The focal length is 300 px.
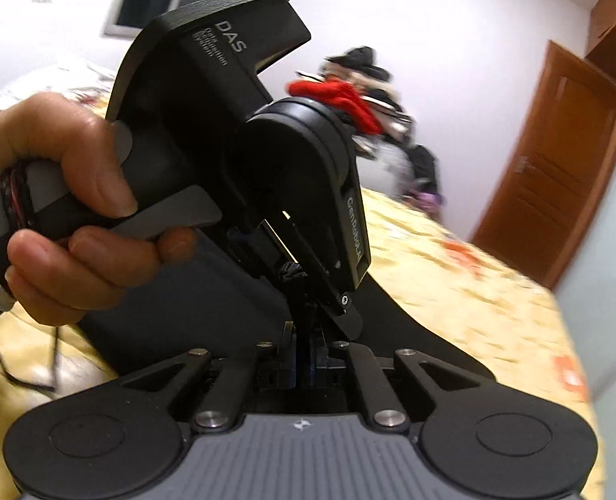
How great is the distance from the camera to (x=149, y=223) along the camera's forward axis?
108 millimetres

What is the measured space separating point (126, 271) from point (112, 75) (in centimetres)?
171.2

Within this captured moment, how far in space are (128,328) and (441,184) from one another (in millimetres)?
2557

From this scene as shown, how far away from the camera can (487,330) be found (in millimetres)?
338

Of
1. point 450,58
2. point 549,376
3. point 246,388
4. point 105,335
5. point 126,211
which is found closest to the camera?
point 246,388

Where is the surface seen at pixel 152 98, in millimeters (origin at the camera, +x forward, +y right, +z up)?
(96, -60, 59)

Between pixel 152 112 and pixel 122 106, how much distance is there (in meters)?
0.015

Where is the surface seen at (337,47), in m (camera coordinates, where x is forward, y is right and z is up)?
(2.404, 0.276, 1.916)

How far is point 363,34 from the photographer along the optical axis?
2259mm

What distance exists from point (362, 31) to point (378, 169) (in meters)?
1.512

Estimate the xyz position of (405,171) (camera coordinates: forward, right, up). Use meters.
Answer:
(2.050, 0.695, 0.562)

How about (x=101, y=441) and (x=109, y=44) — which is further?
(x=109, y=44)

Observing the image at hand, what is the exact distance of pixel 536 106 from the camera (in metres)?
1.725

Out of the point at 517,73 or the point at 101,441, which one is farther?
the point at 517,73

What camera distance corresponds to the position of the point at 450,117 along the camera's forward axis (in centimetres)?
215.0

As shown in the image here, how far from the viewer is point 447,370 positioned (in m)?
0.075

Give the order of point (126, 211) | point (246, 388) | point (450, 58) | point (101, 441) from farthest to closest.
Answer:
point (450, 58), point (126, 211), point (246, 388), point (101, 441)

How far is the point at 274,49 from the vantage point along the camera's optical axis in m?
0.105

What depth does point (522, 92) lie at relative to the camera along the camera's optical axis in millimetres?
1783

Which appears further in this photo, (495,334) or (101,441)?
(495,334)

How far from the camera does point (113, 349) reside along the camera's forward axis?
0.164m

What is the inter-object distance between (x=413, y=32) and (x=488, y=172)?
4.590ft
